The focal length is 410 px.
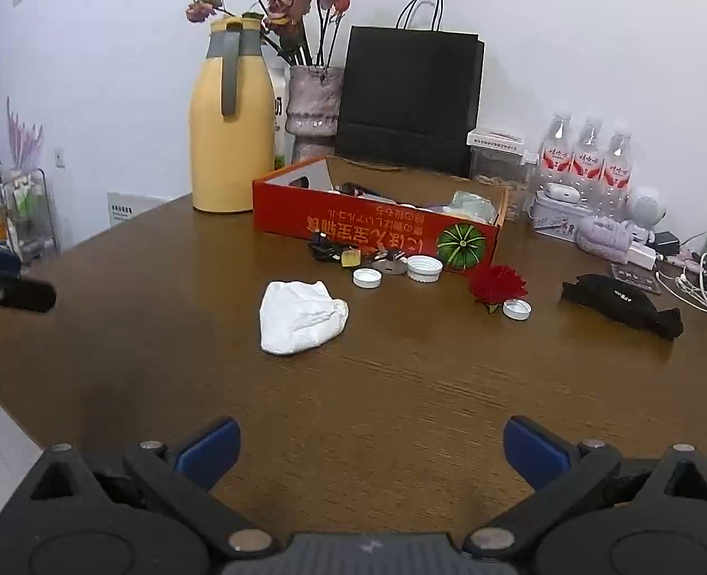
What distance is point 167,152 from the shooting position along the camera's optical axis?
3.696 feet

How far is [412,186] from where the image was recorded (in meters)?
0.69

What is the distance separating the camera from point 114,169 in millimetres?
1263

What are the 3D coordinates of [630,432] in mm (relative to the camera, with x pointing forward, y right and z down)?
(267, 224, 114)

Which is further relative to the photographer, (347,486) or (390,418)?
(390,418)

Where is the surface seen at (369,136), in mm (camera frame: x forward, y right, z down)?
(754, 28, -286)

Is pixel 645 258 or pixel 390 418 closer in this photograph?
pixel 390 418

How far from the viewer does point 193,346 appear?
0.34 m

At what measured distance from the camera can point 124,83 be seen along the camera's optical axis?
109.0 cm

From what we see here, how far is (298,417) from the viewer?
0.28 m

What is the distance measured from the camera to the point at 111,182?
129.9 centimetres

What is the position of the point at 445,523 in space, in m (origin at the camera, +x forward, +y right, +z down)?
(0.207, 0.052, 0.134)

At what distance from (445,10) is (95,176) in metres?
1.33

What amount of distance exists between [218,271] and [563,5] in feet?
2.48

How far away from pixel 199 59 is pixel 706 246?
1.29 m

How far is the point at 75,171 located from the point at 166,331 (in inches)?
59.20

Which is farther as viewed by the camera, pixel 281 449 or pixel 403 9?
pixel 403 9

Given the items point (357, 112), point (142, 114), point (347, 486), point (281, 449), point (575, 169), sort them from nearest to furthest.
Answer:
point (347, 486) < point (281, 449) < point (575, 169) < point (357, 112) < point (142, 114)

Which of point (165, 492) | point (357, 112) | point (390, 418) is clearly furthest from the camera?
point (357, 112)

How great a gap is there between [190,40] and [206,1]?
28.9 cm

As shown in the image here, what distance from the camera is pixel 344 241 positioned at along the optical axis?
526 millimetres

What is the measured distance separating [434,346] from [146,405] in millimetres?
243

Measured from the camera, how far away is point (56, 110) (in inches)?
51.14
